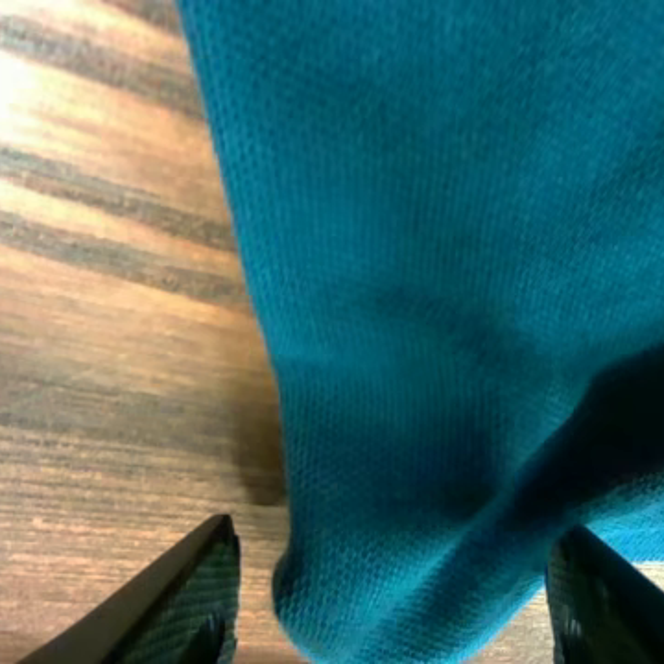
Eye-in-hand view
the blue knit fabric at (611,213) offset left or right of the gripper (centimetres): right by 2.6
